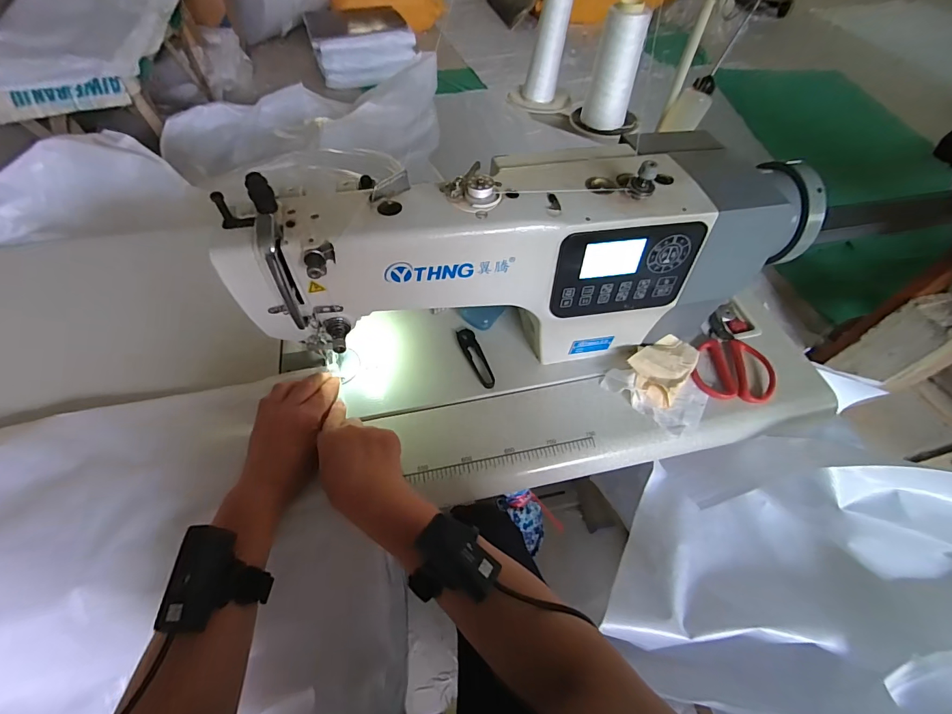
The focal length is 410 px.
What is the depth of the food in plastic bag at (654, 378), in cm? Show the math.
Edge pixels: (611, 369), (695, 425)
True size ≈ 13.0 cm
Size in the image = √((695 − 611)² + (425 − 369)²) = 101 px
Distance from the camera = focal length × true size / size in the image = 410 × 13.0 / 101 = 52.8 cm
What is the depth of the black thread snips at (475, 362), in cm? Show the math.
Edge pixels: (461, 328), (490, 389)
True size ≈ 9.0 cm
Size in the image = √((490 − 461)² + (389 − 328)²) = 68 px
Distance from the camera = focal length × true size / size in the image = 410 × 9.0 / 68 = 54.3 cm
